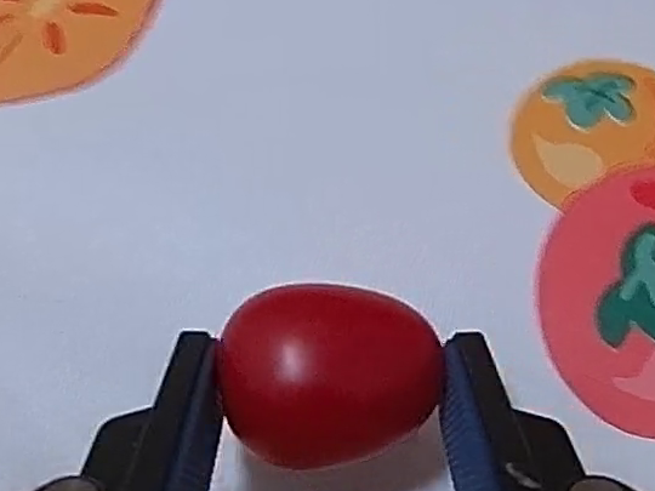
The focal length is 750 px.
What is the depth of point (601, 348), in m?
0.140
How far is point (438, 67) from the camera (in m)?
0.187
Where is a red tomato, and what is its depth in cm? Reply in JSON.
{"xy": [331, 375], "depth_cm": 10.8}
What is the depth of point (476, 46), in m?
0.189
